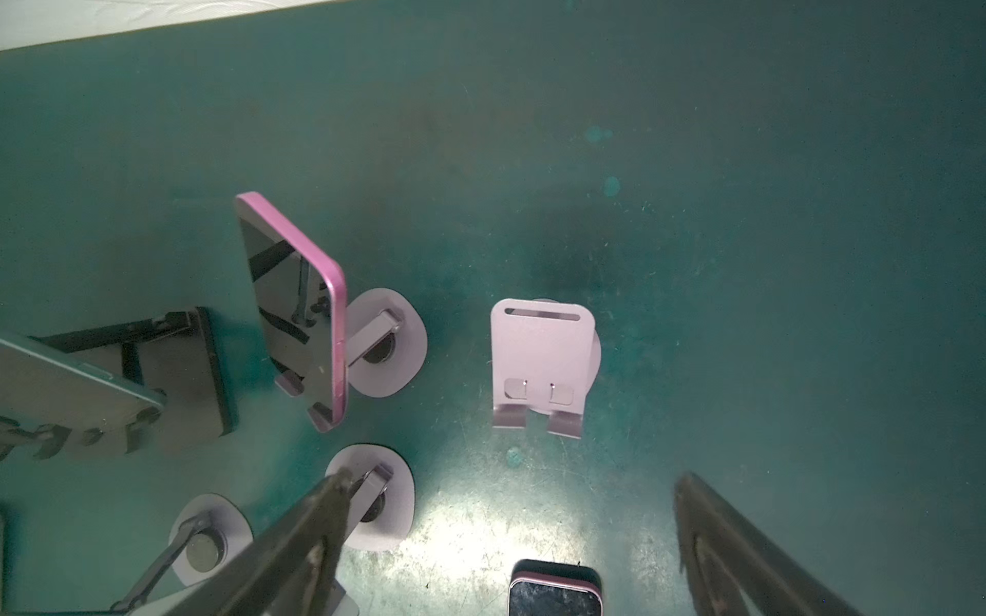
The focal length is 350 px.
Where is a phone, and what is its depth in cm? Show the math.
Pixel: (552, 589)
Edge pixels: (509, 588), (600, 588)
Apparent size = 600 - 509 = 91 px
Real size ≈ 6.8 cm
Distance = focal length × real size / apparent size = 350 × 6.8 / 91 = 26.2 cm
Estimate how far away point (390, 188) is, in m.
0.303
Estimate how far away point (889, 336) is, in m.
0.245
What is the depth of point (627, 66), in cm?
28.0
